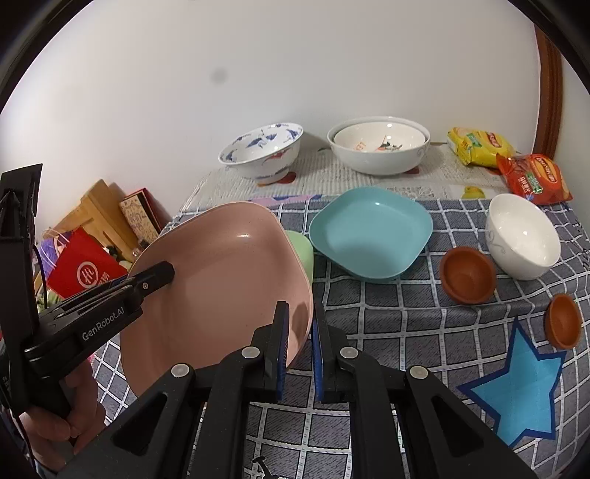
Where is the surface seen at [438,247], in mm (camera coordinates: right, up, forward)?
(178, 4, 253)

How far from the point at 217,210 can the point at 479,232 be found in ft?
1.087

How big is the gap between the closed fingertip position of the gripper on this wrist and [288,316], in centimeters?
3.0

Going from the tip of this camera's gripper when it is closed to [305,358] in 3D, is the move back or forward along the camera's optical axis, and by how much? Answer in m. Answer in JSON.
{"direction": "forward", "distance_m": 0.078}

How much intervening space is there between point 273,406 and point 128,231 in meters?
0.872

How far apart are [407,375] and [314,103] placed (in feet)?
1.705

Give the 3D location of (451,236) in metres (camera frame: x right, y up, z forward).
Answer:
(0.205, 0.020, 0.258)

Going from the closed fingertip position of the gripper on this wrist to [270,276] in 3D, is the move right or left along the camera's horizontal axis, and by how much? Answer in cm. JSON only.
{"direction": "left", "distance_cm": 2.0}

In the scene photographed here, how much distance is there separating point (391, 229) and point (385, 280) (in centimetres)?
8.8

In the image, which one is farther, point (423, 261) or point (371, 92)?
point (371, 92)

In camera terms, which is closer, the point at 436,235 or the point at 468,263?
the point at 468,263

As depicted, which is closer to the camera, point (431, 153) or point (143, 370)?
point (143, 370)

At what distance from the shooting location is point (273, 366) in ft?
0.227

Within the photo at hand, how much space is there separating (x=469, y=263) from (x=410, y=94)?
15.57 inches

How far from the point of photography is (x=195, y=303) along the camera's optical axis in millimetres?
154

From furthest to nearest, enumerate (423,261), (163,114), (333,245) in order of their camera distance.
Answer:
(163,114) → (333,245) → (423,261)

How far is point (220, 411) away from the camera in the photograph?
47 millimetres

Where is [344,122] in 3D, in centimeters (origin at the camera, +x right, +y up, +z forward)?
(9.6, 27.5, 42.6)

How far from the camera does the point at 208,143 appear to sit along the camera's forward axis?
524 mm

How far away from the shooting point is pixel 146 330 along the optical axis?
0.451 feet

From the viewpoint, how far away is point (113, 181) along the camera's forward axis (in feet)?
2.070

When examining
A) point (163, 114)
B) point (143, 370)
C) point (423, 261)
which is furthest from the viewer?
point (163, 114)

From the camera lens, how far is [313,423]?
164mm

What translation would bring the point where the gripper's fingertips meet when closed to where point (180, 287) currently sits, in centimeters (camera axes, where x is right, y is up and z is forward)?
(-9.8, 0.7, 3.5)

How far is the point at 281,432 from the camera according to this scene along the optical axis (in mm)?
162

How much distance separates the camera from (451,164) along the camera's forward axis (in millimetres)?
363

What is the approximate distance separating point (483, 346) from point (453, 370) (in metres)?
0.044
